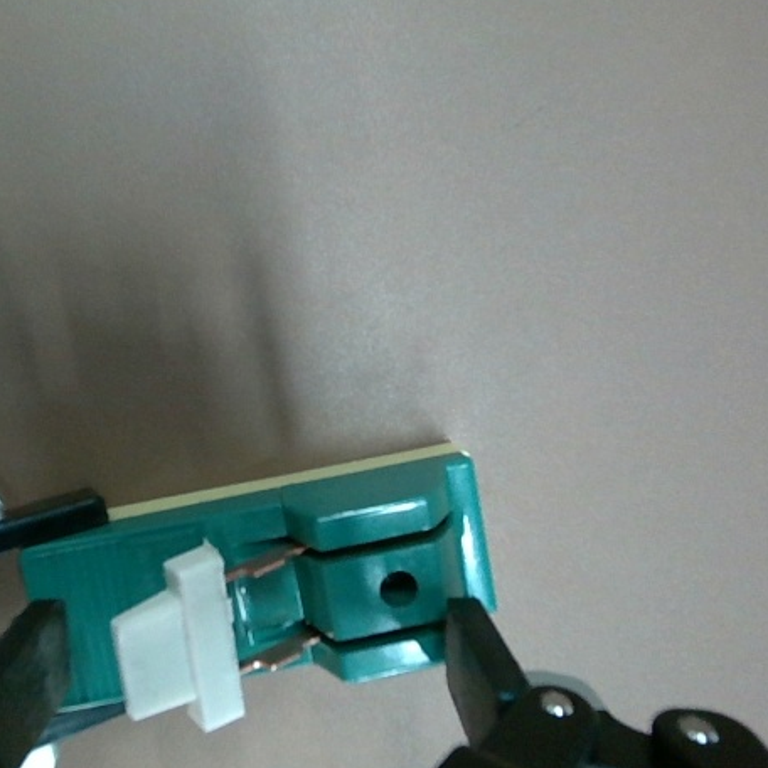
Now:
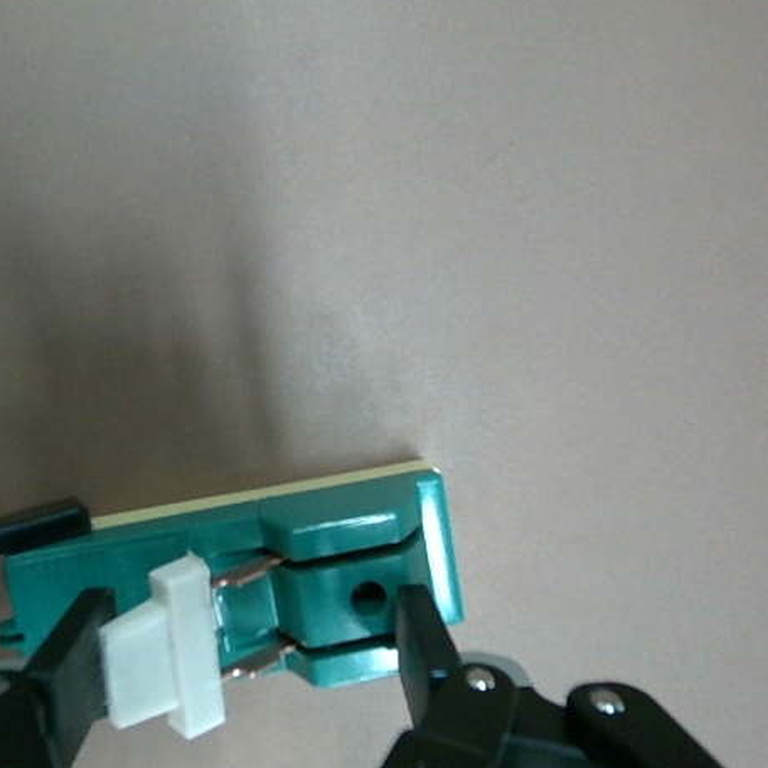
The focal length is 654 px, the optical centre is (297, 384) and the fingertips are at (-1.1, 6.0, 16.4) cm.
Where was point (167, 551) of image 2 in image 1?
[187, 541]
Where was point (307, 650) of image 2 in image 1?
[334, 643]
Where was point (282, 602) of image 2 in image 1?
[306, 593]
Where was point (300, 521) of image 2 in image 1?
[325, 509]
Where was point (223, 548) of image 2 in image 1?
[244, 537]
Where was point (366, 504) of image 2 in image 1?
[394, 490]
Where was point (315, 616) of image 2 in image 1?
[342, 608]
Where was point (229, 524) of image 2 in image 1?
[251, 513]
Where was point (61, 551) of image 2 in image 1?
[78, 543]
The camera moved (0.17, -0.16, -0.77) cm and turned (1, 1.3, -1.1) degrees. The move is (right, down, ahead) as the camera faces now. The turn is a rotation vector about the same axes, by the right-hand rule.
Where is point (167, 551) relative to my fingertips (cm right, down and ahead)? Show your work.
Match in image 1: (187, 541)
Lens distortion: small
Without the rotation = (187, 541) rotated by (-1, -1.3, 1.1) degrees = (168, 551)
Disparity in x = 168 − 167 = 1 px, too small to triangulate
Estimated depth ≈ 17.0 cm
Right of the camera = (x − centre x) × depth / focal length = (167 − 297) × 17.0 / 654 = -3.4 cm
Down from the camera = (y − centre y) × depth / focal length = (551 − 384) × 17.0 / 654 = 4.3 cm
Offset = (right, down, depth) − fingertips = (-3.4, 4.3, 17.0) − (-1.1, 6.0, 16.4) = (-2.3, -1.7, 0.6) cm
Is that point where the fingertips would close? maybe
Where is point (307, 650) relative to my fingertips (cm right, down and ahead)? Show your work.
Match in image 1: (334, 643)
Lens distortion: small
Without the rotation = (334, 643) rotated by (-1, -1.3, 1.1) degrees = (314, 657)
Disparity in x = 314 − 307 = 7 px, too small to triangulate
Estimated depth ≈ 16.1 cm
Right of the camera = (x − centre x) × depth / focal length = (307 − 297) × 16.1 / 654 = 0.2 cm
Down from the camera = (y − centre y) × depth / focal length = (650 − 384) × 16.1 / 654 = 6.5 cm
Offset = (right, down, depth) − fingertips = (0.2, 6.5, 16.1) − (-1.1, 6.0, 16.4) = (1.3, 0.5, -0.3) cm
Is that point where the fingertips would close? yes
